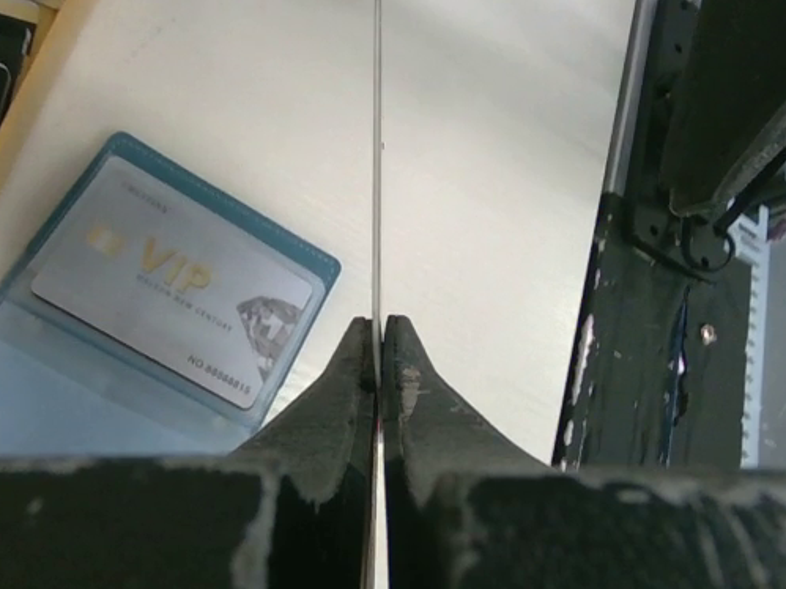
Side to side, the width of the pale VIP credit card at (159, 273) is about 0.058m.
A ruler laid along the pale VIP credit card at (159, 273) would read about 0.094m.
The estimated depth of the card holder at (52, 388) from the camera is 0.222m.
